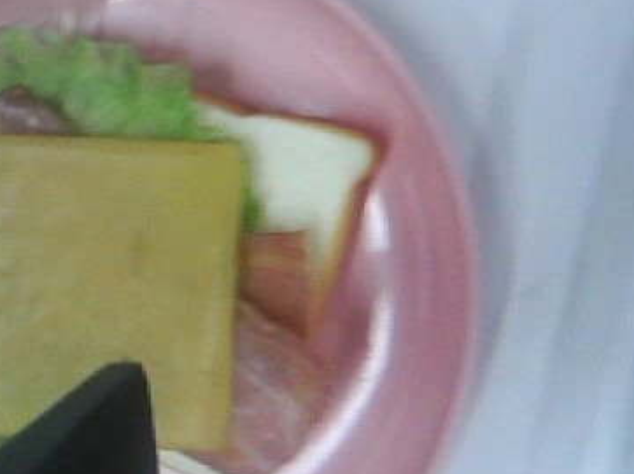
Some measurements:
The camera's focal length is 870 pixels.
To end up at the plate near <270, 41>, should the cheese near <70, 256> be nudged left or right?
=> right
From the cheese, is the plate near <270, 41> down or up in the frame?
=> up
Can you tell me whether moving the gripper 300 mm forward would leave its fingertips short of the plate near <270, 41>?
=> Nope.
